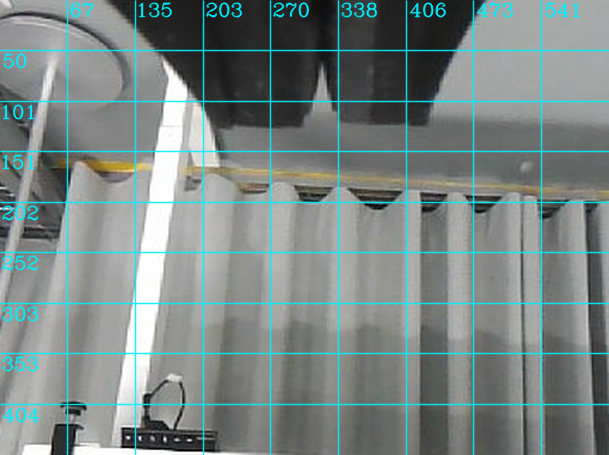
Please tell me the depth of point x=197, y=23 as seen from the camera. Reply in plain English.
Along the camera's viewing axis, point x=197, y=23 is 0.09 m out.
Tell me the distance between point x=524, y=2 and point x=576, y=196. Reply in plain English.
From point x=524, y=2 to point x=576, y=196 it is 0.68 m.
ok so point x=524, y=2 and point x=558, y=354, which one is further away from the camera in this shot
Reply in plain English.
Between point x=524, y=2 and point x=558, y=354, the one lying at greater depth is point x=558, y=354.
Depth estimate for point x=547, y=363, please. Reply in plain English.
The range from the camera to point x=547, y=363 is 1.86 m.
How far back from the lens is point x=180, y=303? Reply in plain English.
From the viewpoint of this photo, point x=180, y=303 is 1.95 m away.
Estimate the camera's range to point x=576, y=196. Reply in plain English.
Seen from the camera, point x=576, y=196 lies at a depth of 2.02 m.
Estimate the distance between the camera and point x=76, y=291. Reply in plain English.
The depth at point x=76, y=291 is 1.96 m.
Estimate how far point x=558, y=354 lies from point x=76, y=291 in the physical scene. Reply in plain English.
The vector from point x=76, y=291 to point x=558, y=354 has a length of 1.10 m.
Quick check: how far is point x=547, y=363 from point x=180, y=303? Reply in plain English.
The vector from point x=547, y=363 to point x=180, y=303 has a length of 0.84 m.
